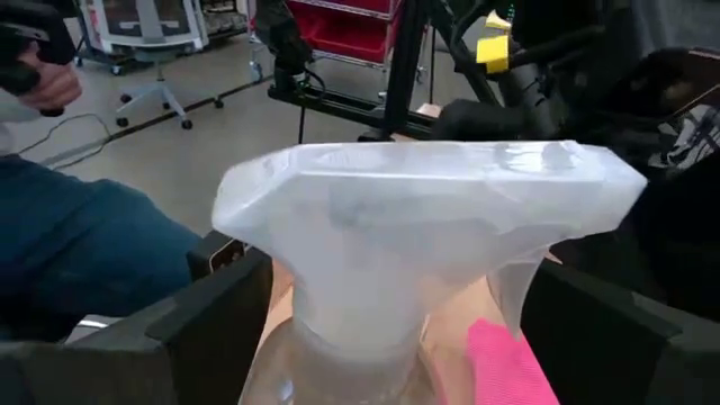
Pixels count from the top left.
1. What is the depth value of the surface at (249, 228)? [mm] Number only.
69
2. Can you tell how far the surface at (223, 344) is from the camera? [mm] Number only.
73
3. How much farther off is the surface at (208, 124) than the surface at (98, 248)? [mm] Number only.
2390
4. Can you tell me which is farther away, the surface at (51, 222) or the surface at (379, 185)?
surface at (51, 222)
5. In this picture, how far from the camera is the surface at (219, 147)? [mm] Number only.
2574
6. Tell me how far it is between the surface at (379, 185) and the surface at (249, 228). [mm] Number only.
26
